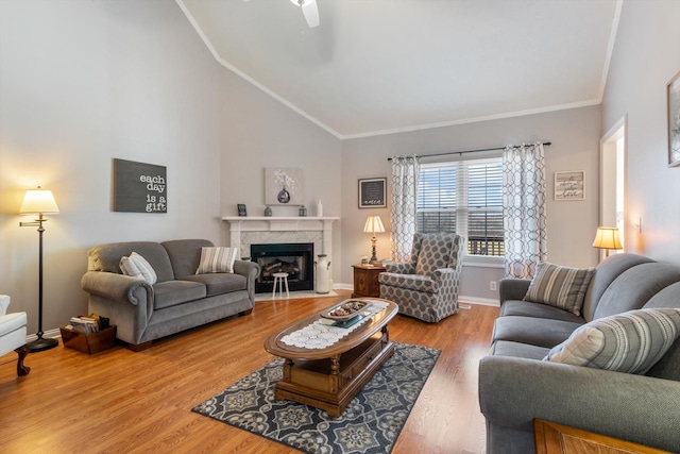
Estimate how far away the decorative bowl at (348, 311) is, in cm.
254.5
